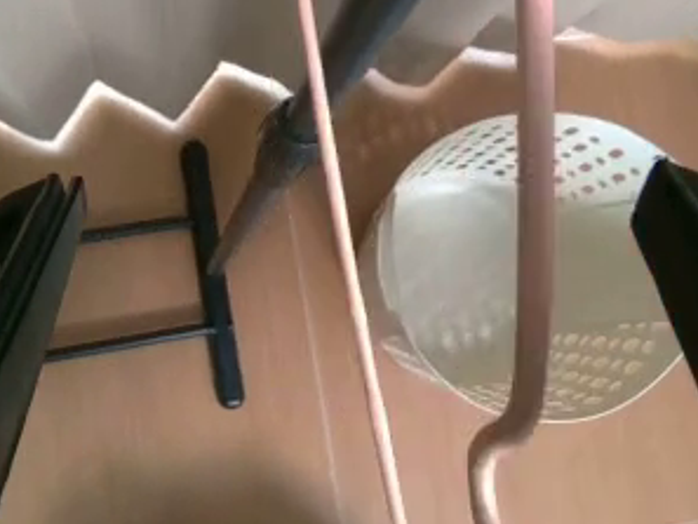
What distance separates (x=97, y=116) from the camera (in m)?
1.181

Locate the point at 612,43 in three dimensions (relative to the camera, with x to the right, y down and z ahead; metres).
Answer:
(0.468, -0.395, 1.399)

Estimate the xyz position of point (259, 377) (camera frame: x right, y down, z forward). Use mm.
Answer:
(-141, 174, 1187)

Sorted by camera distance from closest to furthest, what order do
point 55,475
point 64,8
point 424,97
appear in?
point 64,8
point 55,475
point 424,97

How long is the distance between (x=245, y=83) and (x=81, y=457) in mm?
628

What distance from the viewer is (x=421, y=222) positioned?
128.5 cm

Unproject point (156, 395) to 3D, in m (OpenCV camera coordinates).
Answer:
(-0.291, 0.198, 1.148)

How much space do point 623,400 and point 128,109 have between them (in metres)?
0.826

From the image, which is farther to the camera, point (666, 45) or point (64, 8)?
point (666, 45)

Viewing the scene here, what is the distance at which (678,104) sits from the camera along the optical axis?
4.695ft

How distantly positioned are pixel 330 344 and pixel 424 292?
17.9 cm

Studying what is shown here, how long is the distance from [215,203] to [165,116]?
0.159 metres

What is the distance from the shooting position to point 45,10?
81.7cm

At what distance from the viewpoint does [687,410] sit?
1.353 m

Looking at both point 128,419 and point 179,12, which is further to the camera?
point 128,419

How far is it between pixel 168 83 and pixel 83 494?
60.5 cm

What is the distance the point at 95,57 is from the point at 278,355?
1.689 feet

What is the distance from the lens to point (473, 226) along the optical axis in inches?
51.39

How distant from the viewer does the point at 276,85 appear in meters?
1.246

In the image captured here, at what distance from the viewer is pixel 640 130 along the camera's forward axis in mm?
1403

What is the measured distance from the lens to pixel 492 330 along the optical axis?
1.297m

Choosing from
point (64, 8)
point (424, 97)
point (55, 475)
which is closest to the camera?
point (64, 8)
